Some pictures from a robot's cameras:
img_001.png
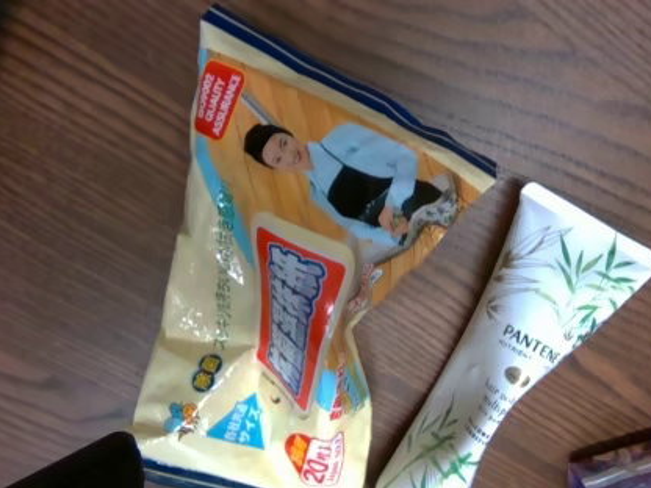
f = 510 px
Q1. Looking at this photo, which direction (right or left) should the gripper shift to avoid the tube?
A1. Left

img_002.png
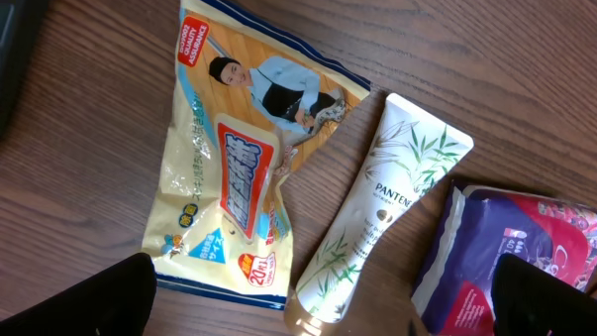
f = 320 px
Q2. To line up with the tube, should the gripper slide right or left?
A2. Right

